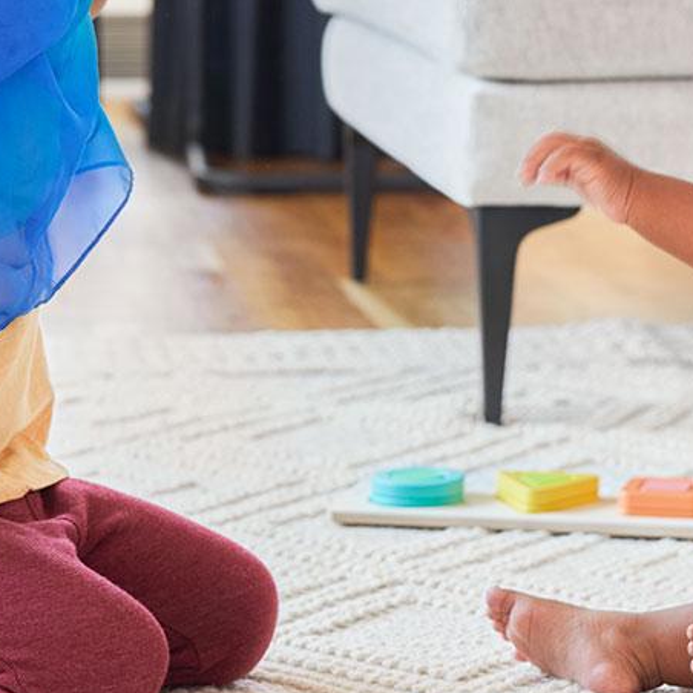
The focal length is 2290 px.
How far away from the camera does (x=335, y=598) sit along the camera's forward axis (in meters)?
1.48

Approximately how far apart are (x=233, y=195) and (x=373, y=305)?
2.53 feet

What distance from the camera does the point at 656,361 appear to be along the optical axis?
2198mm

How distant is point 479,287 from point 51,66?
0.71 m

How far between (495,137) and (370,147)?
0.61m

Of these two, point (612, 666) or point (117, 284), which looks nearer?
point (612, 666)

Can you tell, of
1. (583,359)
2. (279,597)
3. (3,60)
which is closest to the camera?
(3,60)

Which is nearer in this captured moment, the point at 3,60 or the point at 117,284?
the point at 3,60

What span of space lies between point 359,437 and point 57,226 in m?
0.64

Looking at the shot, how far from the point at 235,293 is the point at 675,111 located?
0.76m

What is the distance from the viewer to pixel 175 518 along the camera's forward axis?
137 cm

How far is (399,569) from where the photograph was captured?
155 cm

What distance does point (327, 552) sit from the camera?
5.20ft

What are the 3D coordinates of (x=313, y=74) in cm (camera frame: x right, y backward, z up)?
(-5, -345, 41)

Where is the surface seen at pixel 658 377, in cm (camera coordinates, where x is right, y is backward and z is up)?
(29, -213, -3)

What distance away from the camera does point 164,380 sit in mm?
2099

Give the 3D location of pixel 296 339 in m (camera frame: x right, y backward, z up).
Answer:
(-0.05, -2.26, 0.01)

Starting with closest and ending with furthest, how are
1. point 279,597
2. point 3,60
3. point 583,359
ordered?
point 3,60 → point 279,597 → point 583,359

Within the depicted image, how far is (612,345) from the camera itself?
2.26 metres

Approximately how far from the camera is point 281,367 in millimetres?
2155

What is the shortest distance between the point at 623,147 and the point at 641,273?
798 mm

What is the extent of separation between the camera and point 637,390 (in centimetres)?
208
